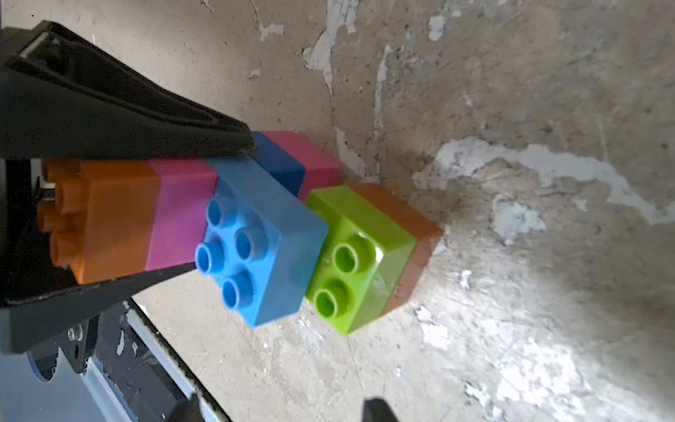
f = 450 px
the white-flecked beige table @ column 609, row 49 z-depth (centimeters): 13
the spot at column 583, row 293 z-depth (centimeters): 14
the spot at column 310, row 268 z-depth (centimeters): 14
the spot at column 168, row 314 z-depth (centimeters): 27
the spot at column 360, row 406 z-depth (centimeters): 19
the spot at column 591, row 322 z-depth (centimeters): 14
